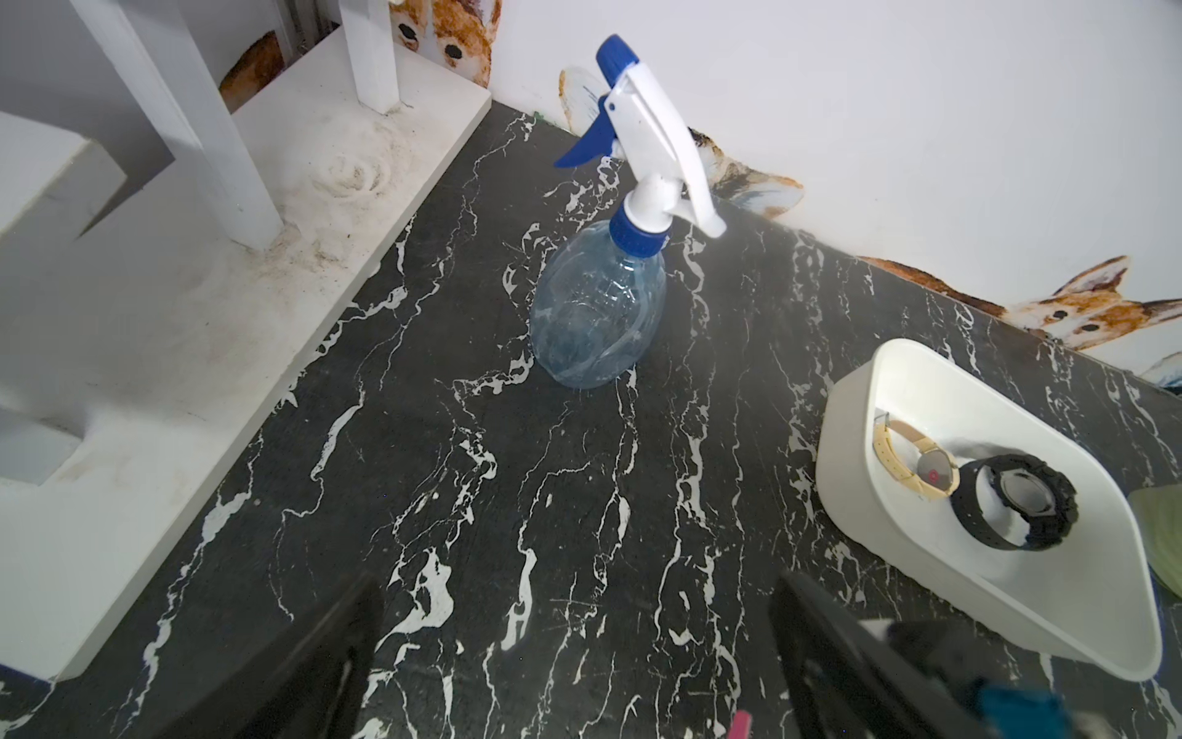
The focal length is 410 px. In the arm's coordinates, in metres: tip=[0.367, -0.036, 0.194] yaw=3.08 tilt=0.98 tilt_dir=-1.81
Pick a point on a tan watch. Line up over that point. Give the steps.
Tan watch: pixel (909, 460)
Spot straight below the gripper: (500, 592)
Offset right in the picture: about 0.345 m
Offset up in the picture: about 0.095 m
Picture right, in the arm's axes = (cos(yaw), sin(yaw)) = (cos(3.08), sin(3.08)) = (-0.998, 0.062)
Picture up, in the arm's axes = (-sin(yaw), cos(yaw)) = (-0.062, -0.998)
Move = offset right * picture right + offset up * picture up = 0.345 * (-0.998, 0.062) + 0.095 * (-0.062, -0.998) = (-0.350, -0.073) m
Target = tip + move = (0.367, -0.036) + (-0.350, -0.073) = (0.017, -0.109) m
Distance to move = sqrt((-0.350)^2 + (-0.073)^2) = 0.358 m
Lined up before the move (within 0.02 m)? 0.358 >= 0.02, so no
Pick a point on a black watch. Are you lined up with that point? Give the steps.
Black watch: pixel (1013, 502)
Spot straight below the gripper: (500, 592)
Offset right in the picture: about 0.396 m
Offset up in the picture: about 0.059 m
Picture right, in the arm's axes = (cos(yaw), sin(yaw)) = (cos(3.08), sin(3.08)) = (-0.998, 0.062)
Picture up, in the arm's axes = (-sin(yaw), cos(yaw)) = (-0.062, -0.998)
Move = offset right * picture right + offset up * picture up = 0.396 * (-0.998, 0.062) + 0.059 * (-0.062, -0.998) = (-0.399, -0.034) m
Target = tip + move = (0.367, -0.036) + (-0.399, -0.034) = (-0.032, -0.070) m
Distance to move = sqrt((-0.399)^2 + (-0.034)^2) = 0.400 m
Lined up (within 0.02 m)? 0.400 >= 0.02, so no
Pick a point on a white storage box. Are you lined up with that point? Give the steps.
White storage box: pixel (844, 448)
Spot straight below the gripper: (500, 592)
Offset right in the picture: about 0.240 m
Offset up in the picture: about 0.089 m
Picture right, in the arm's axes = (cos(yaw), sin(yaw)) = (cos(3.08), sin(3.08)) = (-0.998, 0.062)
Picture up, in the arm's axes = (-sin(yaw), cos(yaw)) = (-0.062, -0.998)
Move = offset right * picture right + offset up * picture up = 0.240 * (-0.998, 0.062) + 0.089 * (-0.062, -0.998) = (-0.245, -0.074) m
Target = tip + move = (0.367, -0.036) + (-0.245, -0.074) = (0.122, -0.110) m
Distance to move = sqrt((-0.245)^2 + (-0.074)^2) = 0.256 m
Lined up (within 0.02 m)? 0.256 >= 0.02, so no
